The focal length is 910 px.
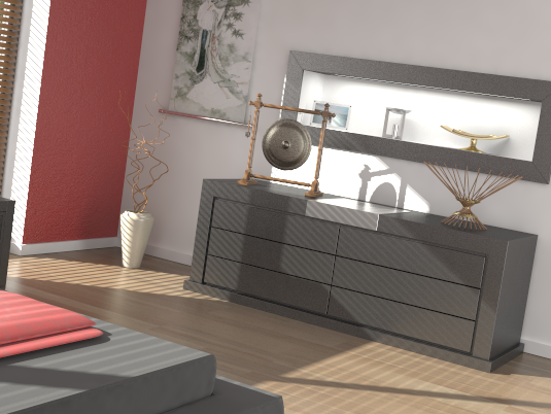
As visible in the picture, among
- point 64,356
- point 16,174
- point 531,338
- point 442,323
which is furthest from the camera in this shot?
point 16,174

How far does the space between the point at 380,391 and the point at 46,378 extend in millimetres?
1642

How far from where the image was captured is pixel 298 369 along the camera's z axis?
3770 millimetres

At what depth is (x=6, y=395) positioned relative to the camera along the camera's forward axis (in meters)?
2.17

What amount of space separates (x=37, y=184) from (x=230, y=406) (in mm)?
2990

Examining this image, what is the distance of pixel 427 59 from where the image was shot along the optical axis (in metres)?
4.82

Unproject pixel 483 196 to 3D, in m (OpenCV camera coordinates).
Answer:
(0.99, -0.05, 4.31)

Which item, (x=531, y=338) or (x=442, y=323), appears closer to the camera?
(x=442, y=323)

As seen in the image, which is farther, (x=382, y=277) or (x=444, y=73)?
(x=444, y=73)

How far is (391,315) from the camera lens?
436cm

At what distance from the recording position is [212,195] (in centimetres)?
488

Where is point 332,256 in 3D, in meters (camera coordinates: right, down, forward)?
(0.28, 0.25, 4.52)

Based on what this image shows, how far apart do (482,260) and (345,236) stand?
706 mm

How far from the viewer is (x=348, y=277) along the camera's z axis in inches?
176

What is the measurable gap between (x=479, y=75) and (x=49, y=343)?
9.45 ft

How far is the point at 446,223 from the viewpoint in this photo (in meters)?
4.38

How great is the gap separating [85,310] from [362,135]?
69.6 inches

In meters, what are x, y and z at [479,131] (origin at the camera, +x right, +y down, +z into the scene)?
(1.12, -0.41, 4.94)

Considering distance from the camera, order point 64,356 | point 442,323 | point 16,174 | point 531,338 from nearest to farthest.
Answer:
point 64,356 < point 442,323 < point 531,338 < point 16,174

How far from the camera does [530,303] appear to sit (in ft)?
15.0

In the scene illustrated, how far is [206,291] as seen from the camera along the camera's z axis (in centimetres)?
490

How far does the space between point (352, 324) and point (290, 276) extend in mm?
419

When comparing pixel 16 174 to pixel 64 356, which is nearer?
pixel 64 356
